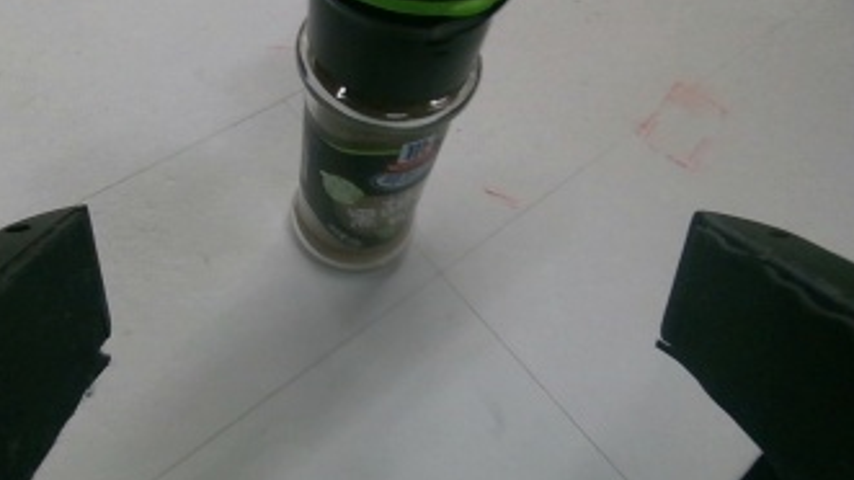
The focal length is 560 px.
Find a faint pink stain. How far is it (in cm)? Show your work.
Pixel: (679, 130)
Edges: (662, 105), (711, 147)
Size in pixels = √((711 - 662)² + (147 - 105)²) = 65 px
Physical size ≈ 2.6 cm
Depth = focal length × physical size / size in pixels = 560 × 2.6 / 65 = 22.4 cm
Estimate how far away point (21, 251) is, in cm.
6.9
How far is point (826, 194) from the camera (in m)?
0.223
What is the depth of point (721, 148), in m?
0.228
